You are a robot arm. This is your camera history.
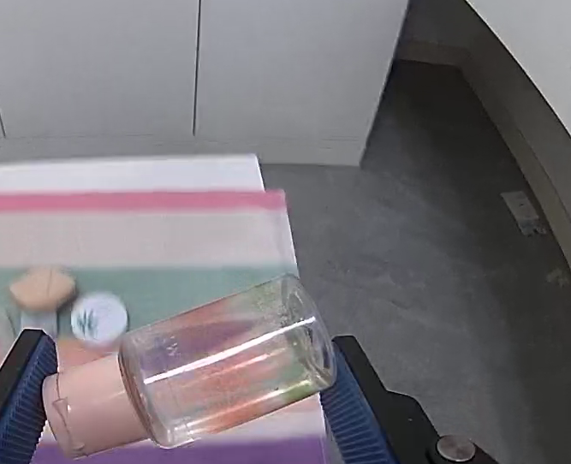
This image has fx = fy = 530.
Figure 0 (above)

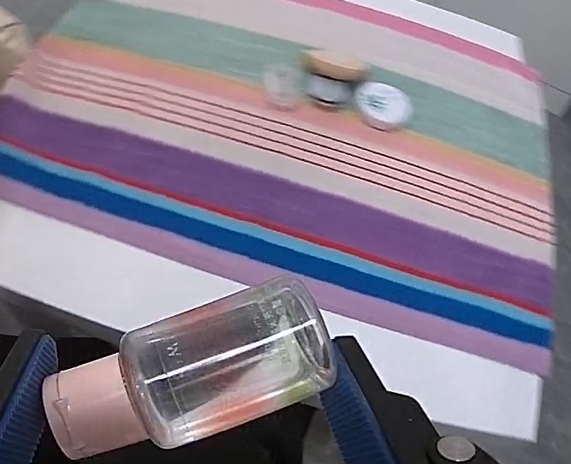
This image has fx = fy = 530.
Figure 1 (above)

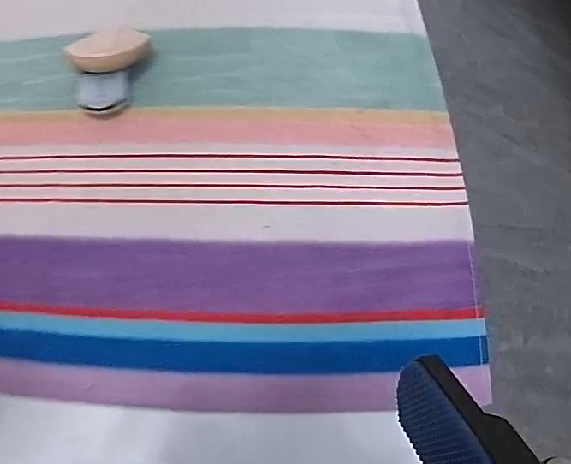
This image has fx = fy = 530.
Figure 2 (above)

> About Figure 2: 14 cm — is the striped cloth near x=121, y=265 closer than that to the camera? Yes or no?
No
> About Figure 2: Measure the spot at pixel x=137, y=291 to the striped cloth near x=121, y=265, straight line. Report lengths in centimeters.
approx 2.1 cm
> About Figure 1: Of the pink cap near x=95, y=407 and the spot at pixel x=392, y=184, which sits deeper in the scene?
I'd go with the spot at pixel x=392, y=184.
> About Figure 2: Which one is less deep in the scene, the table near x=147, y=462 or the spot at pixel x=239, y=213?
I'd say the table near x=147, y=462.
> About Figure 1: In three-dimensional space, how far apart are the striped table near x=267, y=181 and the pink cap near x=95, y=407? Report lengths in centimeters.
Around 38.2 cm, point to point.
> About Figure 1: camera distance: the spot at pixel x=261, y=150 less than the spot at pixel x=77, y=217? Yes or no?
No
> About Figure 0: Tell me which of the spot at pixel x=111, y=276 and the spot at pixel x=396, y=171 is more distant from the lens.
The farther one is the spot at pixel x=396, y=171.
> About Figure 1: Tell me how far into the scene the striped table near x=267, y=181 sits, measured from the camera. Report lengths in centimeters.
It's roughly 47.4 cm from the lens.
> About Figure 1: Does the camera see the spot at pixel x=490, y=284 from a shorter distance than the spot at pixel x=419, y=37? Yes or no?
Yes
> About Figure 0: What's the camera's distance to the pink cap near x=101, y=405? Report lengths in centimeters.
That's 9.7 cm.
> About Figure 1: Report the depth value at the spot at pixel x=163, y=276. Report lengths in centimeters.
That's 41.5 cm.
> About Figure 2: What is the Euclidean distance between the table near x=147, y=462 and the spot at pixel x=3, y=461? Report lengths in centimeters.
Looks like 9.2 cm.
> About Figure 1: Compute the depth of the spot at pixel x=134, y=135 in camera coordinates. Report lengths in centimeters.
Depth: 47.7 cm.
